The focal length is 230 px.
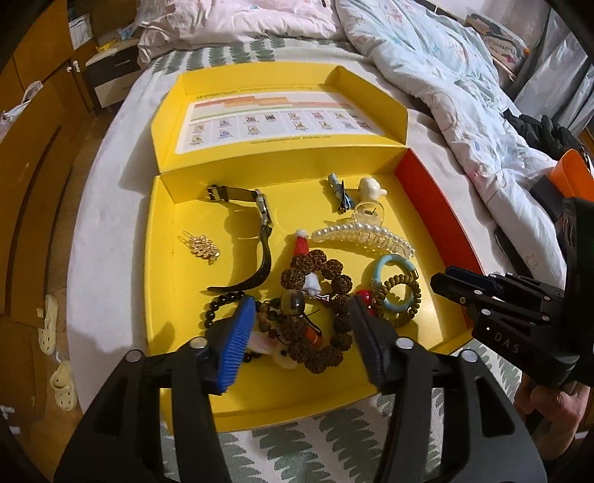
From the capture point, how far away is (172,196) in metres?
0.245

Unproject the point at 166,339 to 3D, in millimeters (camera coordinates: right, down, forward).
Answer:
(-114, 83, 162)

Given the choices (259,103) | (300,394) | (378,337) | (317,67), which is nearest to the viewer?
(378,337)

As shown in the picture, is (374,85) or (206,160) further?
(374,85)

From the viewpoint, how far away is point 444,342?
0.660 feet

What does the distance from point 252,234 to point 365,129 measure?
0.694ft

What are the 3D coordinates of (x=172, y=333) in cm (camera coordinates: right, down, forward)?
(-11.7, 8.4, 17.7)

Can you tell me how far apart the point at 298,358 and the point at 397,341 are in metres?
0.103

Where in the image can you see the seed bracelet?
(327, 308)

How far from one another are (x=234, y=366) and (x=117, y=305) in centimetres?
20.7

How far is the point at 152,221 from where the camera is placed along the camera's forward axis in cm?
18.5

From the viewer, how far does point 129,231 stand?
0.220 metres

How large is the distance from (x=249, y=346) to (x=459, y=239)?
249 mm

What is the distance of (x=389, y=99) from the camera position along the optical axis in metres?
0.273

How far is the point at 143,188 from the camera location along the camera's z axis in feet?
0.803

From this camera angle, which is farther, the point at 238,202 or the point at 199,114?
the point at 199,114

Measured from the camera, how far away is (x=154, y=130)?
187 millimetres

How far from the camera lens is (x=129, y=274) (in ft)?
0.657
